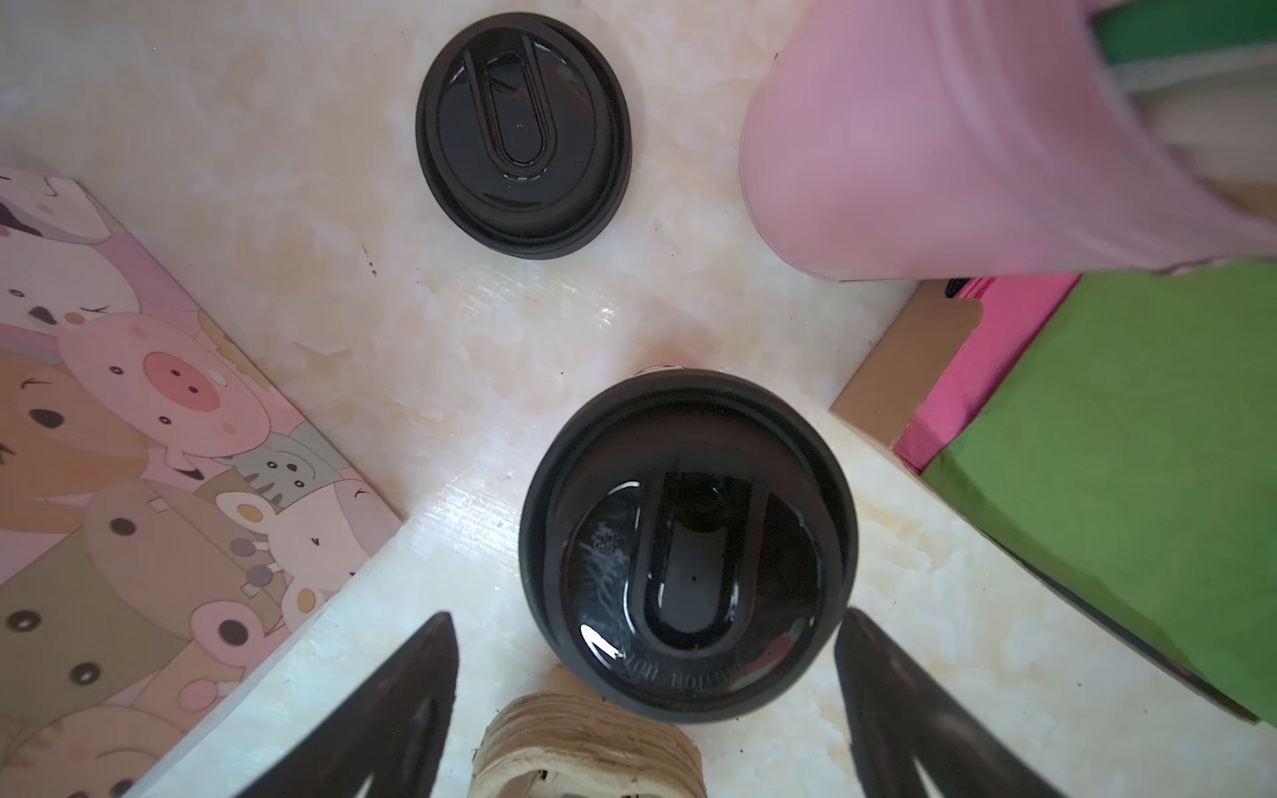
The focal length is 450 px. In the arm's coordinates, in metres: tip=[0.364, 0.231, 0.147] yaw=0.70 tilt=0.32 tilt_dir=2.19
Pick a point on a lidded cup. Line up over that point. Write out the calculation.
Lidded cup: pixel (687, 546)
Going straight down, the gripper lands at: (643, 611)
Error right in the picture ≈ 0.010 m
Error up in the picture ≈ 0.015 m
Picture right, in the arm's axes = (cos(yaw), sin(yaw)) = (cos(0.70), sin(0.70)) = (0.765, 0.644)
Picture up, in the arm's axes = (-sin(yaw), cos(yaw)) = (-0.644, 0.765)
Move = error right × picture right + error up × picture up = 0.010 × (0.765, 0.644) + 0.015 × (-0.644, 0.765) = (-0.002, 0.018) m
Goal = tip + move = (0.364, 0.231) + (-0.002, 0.018) = (0.362, 0.249) m
Length of the move = √((-0.002)² + 0.018²) = 0.018 m
Lined up before moving (within 0.02 m)? 0.018 < 0.02, so yes
